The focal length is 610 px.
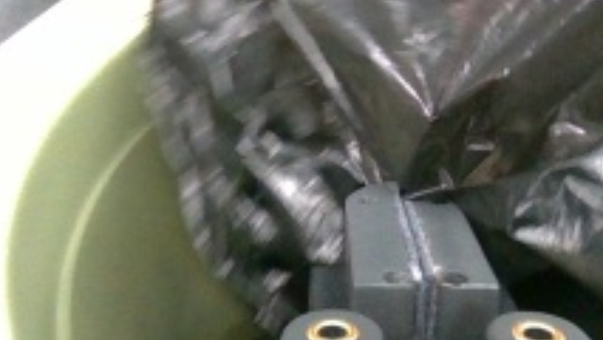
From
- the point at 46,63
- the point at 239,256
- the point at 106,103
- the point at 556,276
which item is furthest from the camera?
the point at 46,63

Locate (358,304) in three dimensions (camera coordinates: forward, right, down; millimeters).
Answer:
(79, 7, 18)

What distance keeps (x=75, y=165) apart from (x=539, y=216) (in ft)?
0.442

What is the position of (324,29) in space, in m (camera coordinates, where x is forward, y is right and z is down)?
(0.118, 0.004, -0.027)

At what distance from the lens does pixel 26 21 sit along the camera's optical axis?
1.814 metres

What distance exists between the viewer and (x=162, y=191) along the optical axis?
0.213 m

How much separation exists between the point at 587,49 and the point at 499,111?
1.8cm

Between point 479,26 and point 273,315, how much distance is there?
0.067 meters

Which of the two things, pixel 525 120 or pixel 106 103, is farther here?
pixel 106 103

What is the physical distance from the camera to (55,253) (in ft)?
0.556

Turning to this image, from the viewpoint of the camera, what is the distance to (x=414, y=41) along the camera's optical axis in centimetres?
10.8

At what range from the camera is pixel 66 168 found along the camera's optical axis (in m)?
0.178

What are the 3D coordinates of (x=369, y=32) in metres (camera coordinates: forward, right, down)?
(0.112, 0.013, -0.025)

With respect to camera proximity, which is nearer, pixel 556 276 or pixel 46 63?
pixel 556 276

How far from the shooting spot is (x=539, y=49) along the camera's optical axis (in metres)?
0.097

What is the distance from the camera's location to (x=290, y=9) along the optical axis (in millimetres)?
126

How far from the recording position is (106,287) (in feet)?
0.615

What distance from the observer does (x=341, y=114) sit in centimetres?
11.9

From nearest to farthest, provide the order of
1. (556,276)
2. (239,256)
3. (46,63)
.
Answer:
(556,276)
(239,256)
(46,63)

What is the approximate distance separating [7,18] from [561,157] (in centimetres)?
199.8

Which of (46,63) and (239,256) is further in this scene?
(46,63)

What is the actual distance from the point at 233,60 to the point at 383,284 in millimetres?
72
